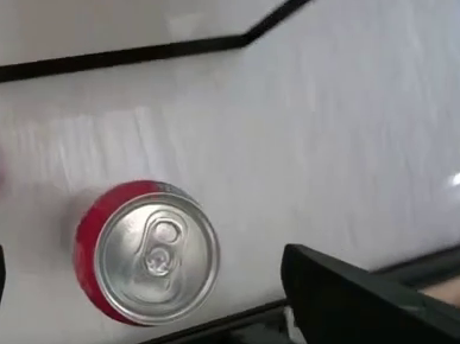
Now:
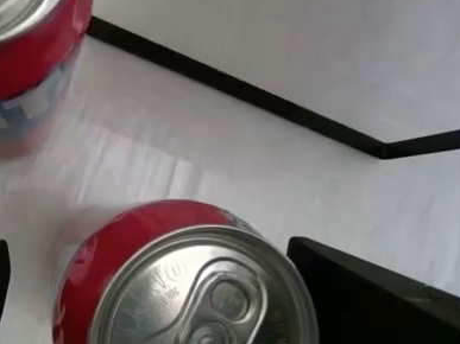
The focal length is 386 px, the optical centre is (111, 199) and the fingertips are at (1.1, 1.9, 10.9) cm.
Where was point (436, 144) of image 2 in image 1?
[279, 14]
